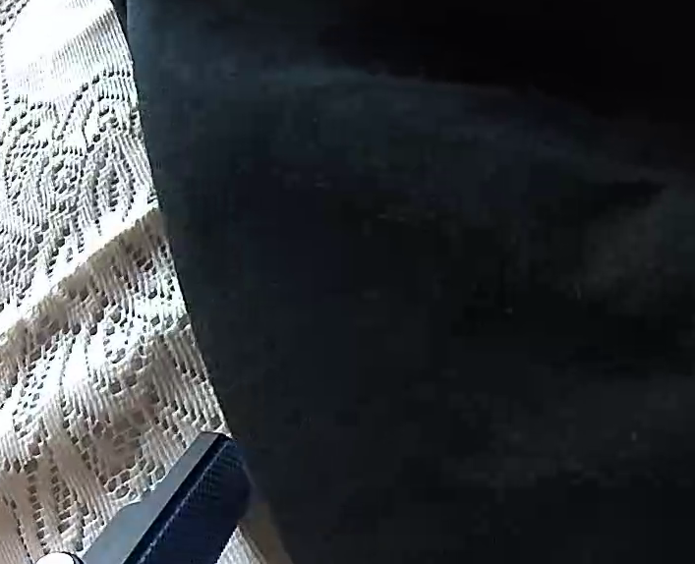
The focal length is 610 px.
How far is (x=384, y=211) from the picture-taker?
0.13 meters

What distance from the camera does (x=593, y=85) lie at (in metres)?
0.14

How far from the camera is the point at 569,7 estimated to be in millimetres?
140

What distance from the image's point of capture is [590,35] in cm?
13.9

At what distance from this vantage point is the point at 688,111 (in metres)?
0.13

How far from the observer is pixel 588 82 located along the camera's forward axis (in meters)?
0.14

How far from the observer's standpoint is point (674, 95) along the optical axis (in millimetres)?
133

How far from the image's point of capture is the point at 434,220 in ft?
0.41
